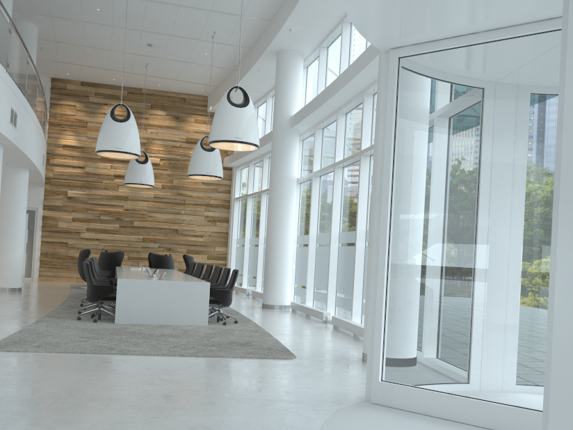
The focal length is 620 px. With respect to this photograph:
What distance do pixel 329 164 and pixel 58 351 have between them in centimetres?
782

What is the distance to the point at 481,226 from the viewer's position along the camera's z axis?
4.88 meters

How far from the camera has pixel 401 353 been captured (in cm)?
521

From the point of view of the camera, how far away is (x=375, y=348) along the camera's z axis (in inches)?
210

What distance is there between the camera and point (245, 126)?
10.4m

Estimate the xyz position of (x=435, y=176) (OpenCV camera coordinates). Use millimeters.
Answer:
(1250, -322, 5169)

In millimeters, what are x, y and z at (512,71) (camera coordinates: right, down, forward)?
(1764, -1116, 4842)

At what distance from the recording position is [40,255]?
66.5 ft

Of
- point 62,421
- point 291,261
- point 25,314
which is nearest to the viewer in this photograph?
point 62,421

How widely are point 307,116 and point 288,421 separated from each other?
9635mm

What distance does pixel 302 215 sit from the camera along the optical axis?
15.2m

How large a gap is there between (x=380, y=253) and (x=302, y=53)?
414 inches

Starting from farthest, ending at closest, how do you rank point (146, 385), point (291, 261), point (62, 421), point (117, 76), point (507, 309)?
point (117, 76)
point (291, 261)
point (146, 385)
point (507, 309)
point (62, 421)

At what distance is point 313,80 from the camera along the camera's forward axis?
15201mm

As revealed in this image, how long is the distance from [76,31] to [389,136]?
13.0m

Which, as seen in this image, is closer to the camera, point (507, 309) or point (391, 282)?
point (507, 309)

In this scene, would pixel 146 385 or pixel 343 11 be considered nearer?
pixel 146 385

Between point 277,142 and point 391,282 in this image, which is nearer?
point 391,282

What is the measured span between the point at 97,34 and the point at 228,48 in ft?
11.0

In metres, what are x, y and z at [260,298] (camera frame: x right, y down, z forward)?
(-0.75, 2.42, 17.73)

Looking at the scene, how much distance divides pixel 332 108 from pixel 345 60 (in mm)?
1030

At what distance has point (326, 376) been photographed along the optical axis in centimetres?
648

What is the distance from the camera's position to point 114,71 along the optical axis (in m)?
19.5
